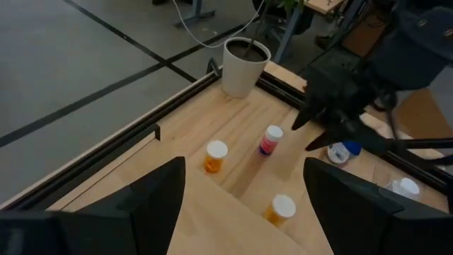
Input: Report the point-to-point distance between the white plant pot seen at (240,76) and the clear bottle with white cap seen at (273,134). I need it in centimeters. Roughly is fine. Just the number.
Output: 20
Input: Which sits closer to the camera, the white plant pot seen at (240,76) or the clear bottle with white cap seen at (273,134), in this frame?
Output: clear bottle with white cap
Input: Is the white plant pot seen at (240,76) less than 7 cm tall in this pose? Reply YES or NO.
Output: NO
